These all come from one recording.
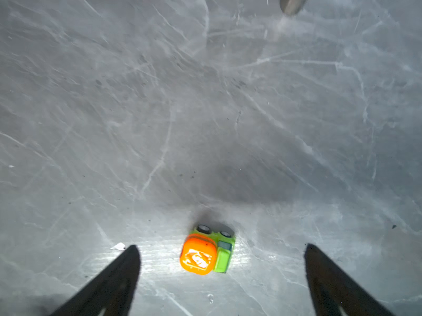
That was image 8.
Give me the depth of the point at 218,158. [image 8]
0.188 meters or so.
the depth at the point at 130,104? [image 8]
Close to 0.190 meters.
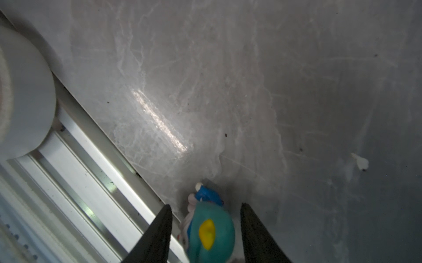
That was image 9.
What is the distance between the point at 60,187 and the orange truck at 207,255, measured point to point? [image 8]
It comes to 0.157 meters.
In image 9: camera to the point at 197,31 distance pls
Looks like 0.096 meters.
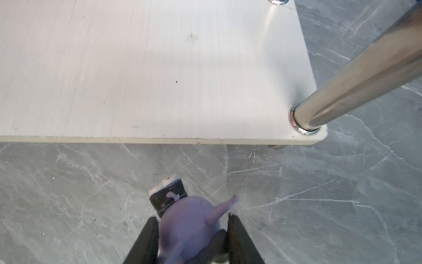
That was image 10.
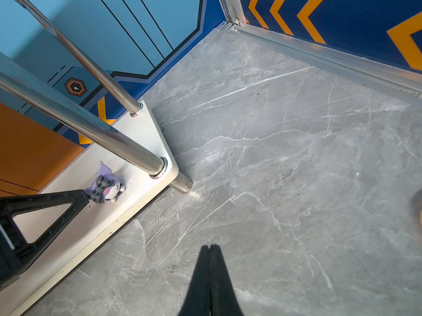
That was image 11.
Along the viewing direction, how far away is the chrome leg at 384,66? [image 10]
Around 0.111 meters.
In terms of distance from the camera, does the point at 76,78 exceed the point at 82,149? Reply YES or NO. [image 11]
NO
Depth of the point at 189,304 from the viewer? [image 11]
The camera is 0.061 meters from the point at 189,304.
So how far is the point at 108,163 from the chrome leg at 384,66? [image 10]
It's about 0.251 meters.
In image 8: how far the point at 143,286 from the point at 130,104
roughly 0.172 meters
